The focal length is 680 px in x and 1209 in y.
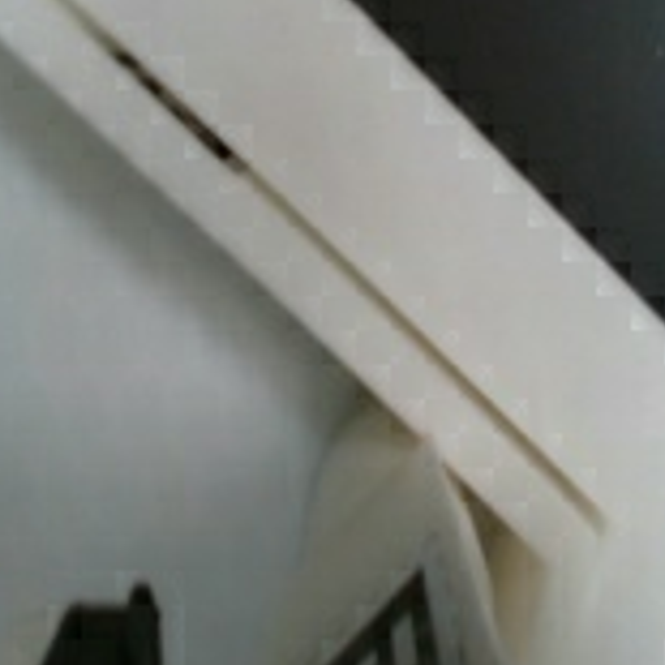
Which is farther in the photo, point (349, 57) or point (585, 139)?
point (585, 139)

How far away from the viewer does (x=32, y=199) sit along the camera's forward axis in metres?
0.129

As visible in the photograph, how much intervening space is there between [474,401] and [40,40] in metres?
0.071

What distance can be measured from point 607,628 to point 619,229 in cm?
4.7

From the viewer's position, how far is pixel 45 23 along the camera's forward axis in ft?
0.330

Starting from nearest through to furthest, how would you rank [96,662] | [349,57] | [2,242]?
[96,662]
[349,57]
[2,242]

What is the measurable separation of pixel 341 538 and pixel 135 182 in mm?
56

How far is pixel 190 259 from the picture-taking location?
0.130 m

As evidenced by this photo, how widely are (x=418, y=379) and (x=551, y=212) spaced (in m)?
0.026

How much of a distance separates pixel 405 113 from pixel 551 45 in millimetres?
43

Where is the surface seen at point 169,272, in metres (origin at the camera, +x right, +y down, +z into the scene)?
(-0.030, -0.006, 0.130)

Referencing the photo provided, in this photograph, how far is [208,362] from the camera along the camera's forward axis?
0.432 feet

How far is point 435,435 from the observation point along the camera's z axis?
0.107 meters

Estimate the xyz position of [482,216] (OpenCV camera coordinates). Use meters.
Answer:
(0.023, -0.010, 0.103)

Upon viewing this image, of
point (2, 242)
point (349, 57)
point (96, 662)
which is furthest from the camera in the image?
point (2, 242)

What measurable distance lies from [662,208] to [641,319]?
34 mm

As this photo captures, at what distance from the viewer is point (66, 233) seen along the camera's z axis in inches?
5.09

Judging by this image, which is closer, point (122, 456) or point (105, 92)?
point (105, 92)

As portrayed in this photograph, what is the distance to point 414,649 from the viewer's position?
0.077 metres

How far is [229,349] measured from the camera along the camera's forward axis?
131mm

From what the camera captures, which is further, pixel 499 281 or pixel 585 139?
pixel 585 139

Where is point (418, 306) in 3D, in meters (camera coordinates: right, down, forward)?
(0.013, -0.002, 0.105)

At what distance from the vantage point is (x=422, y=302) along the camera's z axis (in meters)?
0.105
